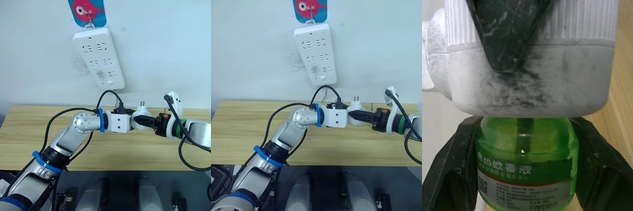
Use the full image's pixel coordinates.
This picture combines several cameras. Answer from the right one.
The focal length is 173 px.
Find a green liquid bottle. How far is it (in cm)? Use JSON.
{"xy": [524, 167], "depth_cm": 5.6}
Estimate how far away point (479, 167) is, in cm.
6.6
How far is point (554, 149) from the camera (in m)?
0.058
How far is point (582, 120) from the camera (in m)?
0.078
